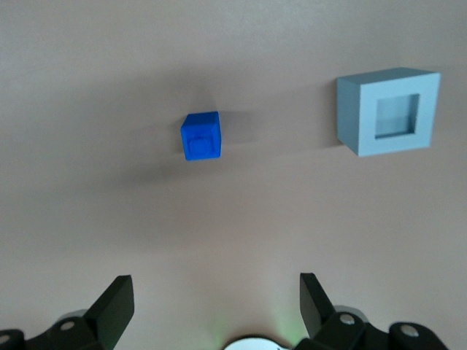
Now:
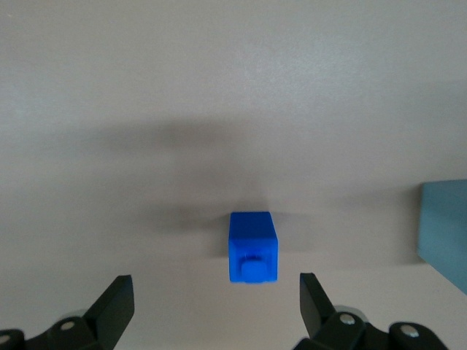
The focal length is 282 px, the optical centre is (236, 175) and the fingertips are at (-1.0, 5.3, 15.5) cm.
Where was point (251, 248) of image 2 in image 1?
[197, 131]
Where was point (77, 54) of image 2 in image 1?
out of view
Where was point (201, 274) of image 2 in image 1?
[170, 167]
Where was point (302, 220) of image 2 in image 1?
[243, 116]
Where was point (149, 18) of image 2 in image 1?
out of view
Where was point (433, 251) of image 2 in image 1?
[347, 134]
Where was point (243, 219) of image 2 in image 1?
[195, 116]
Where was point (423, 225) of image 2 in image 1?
[339, 113]
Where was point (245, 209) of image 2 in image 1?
[198, 111]
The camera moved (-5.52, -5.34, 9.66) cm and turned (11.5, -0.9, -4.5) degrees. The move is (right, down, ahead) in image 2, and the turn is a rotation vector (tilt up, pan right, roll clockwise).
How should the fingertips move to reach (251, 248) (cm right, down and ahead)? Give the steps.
Same point in image 1: (197, 131)
Lens distortion: small
Without the rotation = (197, 131) rotated by (-11.5, 0.9, 4.5) degrees = (203, 185)
Parallax in y = 185 - 248 = -63 px
Pixels from centre = 185 - 175 = 10 px
Depth = (focal length * move down - pixels from centre * move ahead) / parallax = (282 * (-5.34) - 10 * 9.66) / (-63) = (-1505.88 - 96.6) / (-63) = -1602.48 / (-63) = 25.4 cm
Right of the camera = (x - centre x) * depth / focal length = (251 - 236) * 25.4 / 282 = 1.4 cm
Down from the camera = (y - centre y) * depth / focal length = (248 - 175) * 25.4 / 282 = 6.6 cm
From the fingertips = (right, down, depth) - fingertips = (1.4, 6.6, 25.4) - (-1.0, 5.3, 15.5) = (2.4, 1.3, 9.9) cm
Is that point where the fingertips would close? no
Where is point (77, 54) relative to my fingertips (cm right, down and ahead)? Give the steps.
Same point in image 1: out of view, so can't triangulate
Estimated depth: about 28.3 cm
Right of the camera: about -16.2 cm
Down from the camera: about -12.3 cm
From the fingertips = (right, down, depth) - fingertips = (-16.2, -12.3, 28.3) - (-1.0, 5.3, 15.5) = (-15.2, -17.6, 12.8) cm
Is that point where the fingertips would close? no
